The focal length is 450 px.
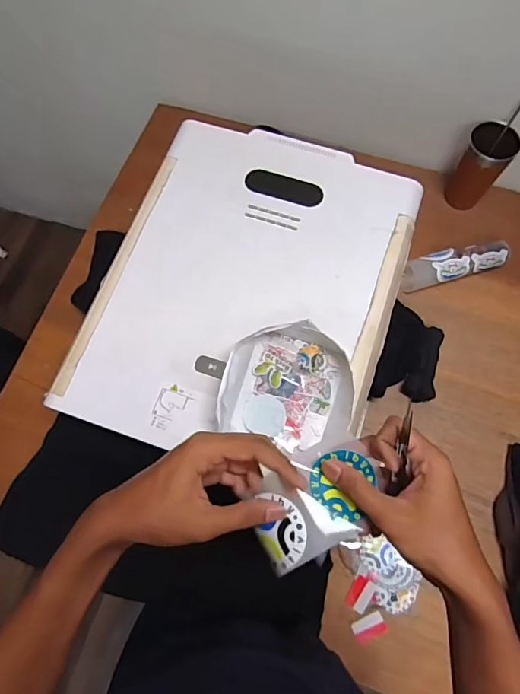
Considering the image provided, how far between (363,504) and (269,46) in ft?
3.580

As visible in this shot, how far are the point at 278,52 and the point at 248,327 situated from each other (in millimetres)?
782

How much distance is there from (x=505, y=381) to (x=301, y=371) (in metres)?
0.404

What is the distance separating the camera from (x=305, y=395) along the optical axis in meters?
0.584

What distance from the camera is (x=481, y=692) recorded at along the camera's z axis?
32.7cm

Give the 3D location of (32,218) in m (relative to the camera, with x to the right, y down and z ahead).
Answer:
(-0.937, -0.527, 1.855)

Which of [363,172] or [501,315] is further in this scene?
[501,315]

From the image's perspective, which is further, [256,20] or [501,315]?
[256,20]

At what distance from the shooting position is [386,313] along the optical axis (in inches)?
25.31

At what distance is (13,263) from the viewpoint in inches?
71.50

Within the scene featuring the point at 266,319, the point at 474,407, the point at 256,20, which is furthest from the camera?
the point at 256,20

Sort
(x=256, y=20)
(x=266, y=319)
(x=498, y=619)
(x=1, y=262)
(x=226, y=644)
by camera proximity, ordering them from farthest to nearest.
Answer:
1. (x=1, y=262)
2. (x=256, y=20)
3. (x=266, y=319)
4. (x=226, y=644)
5. (x=498, y=619)

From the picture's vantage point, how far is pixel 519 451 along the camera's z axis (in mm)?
694

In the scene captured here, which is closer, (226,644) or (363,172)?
(226,644)

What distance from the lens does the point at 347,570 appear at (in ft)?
2.201

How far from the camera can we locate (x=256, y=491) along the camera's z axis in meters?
0.385

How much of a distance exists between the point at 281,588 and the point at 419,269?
57.1 cm

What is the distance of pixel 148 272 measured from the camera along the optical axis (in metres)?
0.659

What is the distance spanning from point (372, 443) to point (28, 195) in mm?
1940

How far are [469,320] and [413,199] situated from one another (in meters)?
0.259

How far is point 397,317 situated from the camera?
75.6 centimetres

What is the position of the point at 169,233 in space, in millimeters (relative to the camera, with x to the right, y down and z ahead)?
(-135, -169, 677)

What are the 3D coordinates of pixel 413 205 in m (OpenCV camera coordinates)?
(0.232, -0.213, 0.682)
